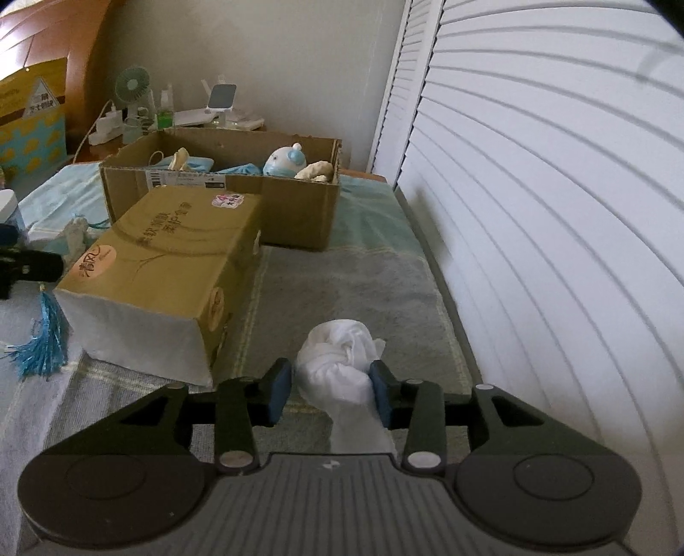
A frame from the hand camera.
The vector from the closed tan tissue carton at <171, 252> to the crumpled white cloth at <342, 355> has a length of eleven centimetres.
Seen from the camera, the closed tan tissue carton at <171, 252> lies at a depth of sixteen centimetres.
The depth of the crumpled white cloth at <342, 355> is thirteen centimetres.
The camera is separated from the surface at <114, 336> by fourteen centimetres.
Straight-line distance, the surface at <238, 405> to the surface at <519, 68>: twenty-eight centimetres.
